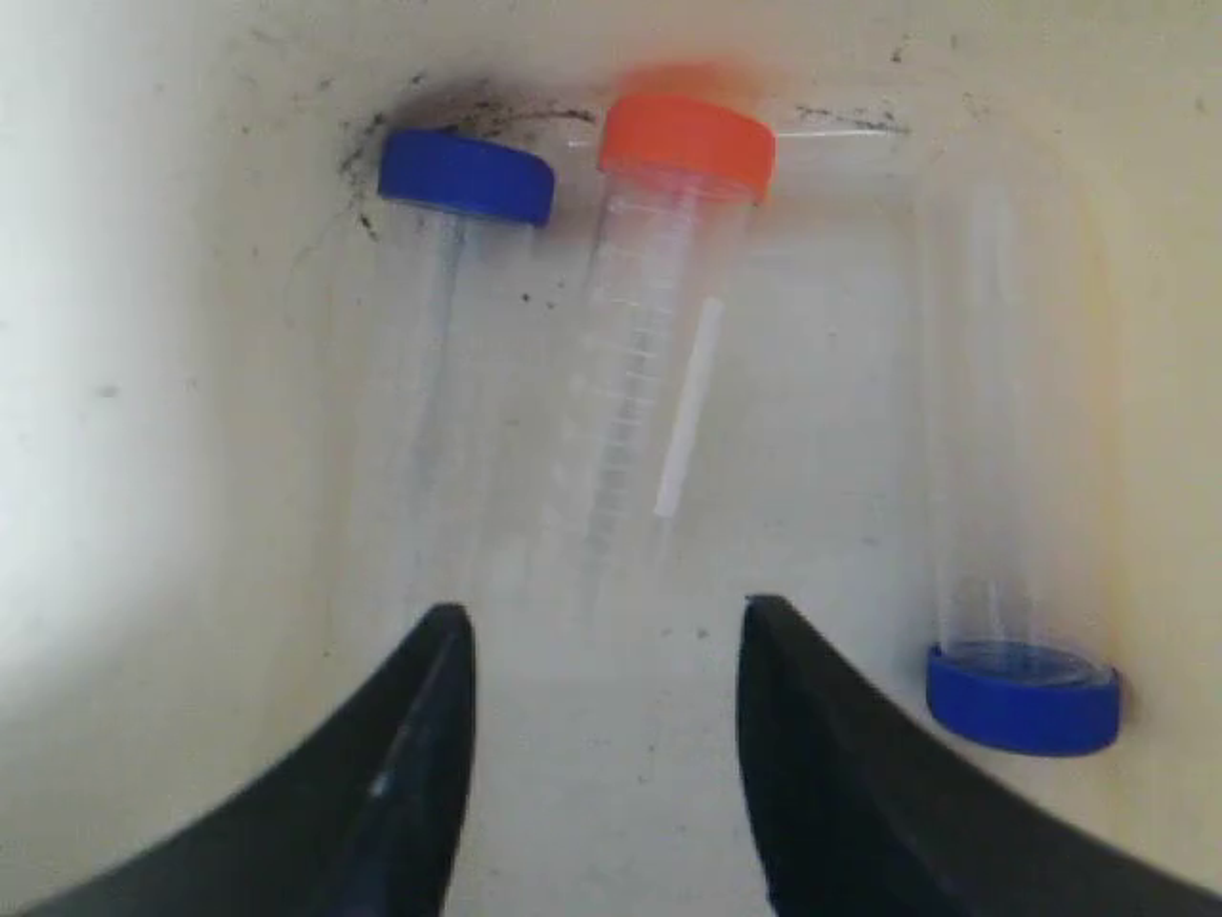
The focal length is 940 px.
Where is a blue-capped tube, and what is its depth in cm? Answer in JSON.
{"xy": [464, 176], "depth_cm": 18.5}
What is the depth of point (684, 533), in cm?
20.8
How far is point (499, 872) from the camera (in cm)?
21.4
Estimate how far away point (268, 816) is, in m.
0.072
